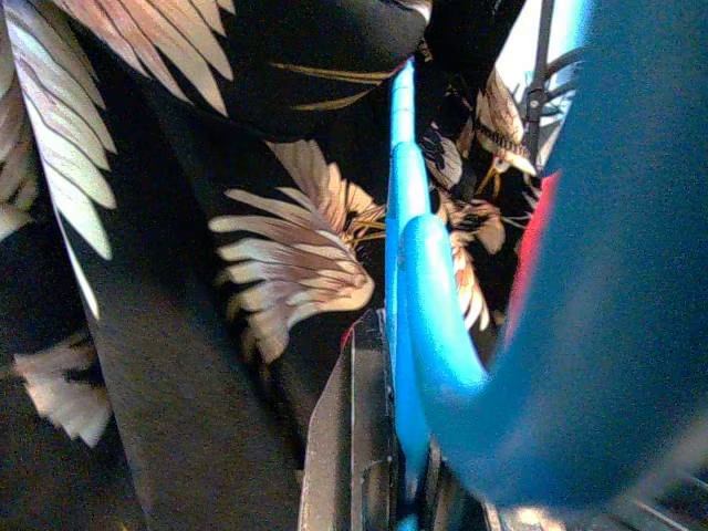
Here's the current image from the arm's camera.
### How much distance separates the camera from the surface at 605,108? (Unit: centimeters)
Approximately 4.8 centimeters.

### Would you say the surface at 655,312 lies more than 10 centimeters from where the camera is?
no

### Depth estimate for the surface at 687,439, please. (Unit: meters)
The depth is 0.050 meters.

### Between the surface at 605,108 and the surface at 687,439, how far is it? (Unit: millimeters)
I'd say 39 millimeters.

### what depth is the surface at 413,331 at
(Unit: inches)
Its depth is about 2.5 inches.

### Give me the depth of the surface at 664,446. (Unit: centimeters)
I'd say 5.1 centimeters.

